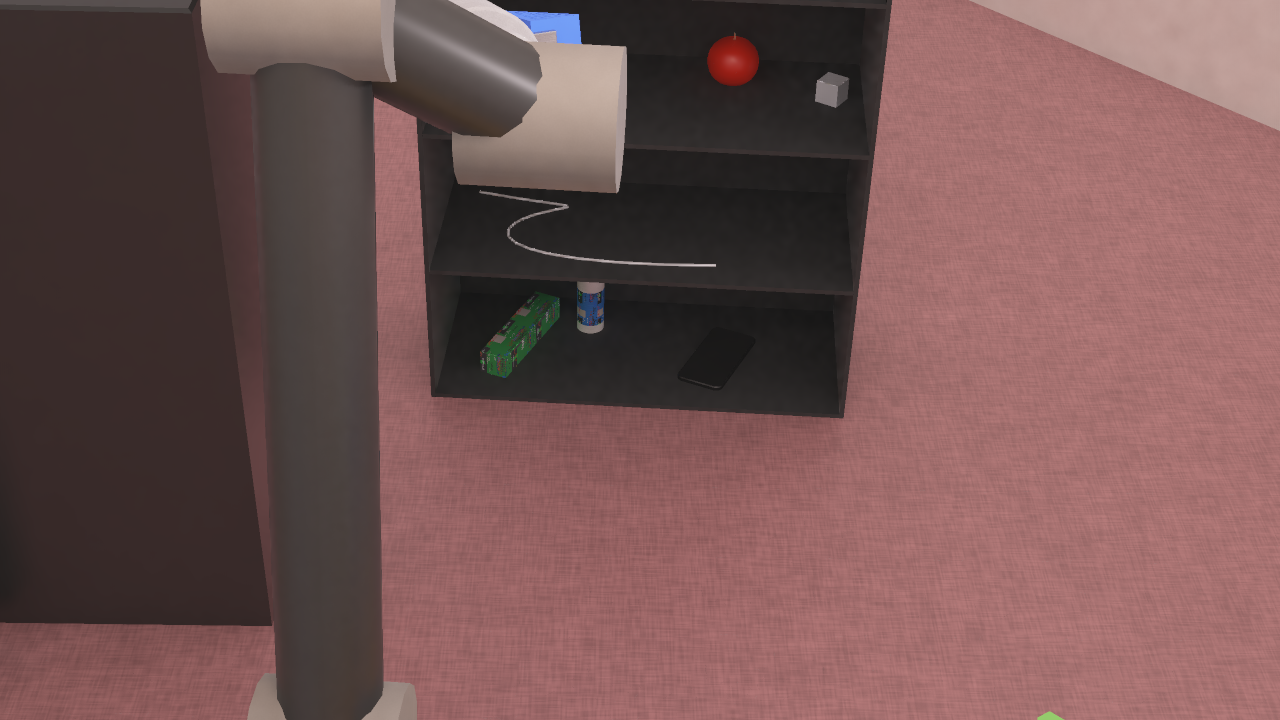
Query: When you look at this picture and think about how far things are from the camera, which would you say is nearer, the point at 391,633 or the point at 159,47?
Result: point at 159,47
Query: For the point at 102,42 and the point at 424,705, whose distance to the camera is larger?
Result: point at 424,705
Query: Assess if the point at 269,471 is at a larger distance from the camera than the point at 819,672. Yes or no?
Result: no
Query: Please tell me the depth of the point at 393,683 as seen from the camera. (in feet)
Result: 3.2
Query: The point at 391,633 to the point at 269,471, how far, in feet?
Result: 5.0
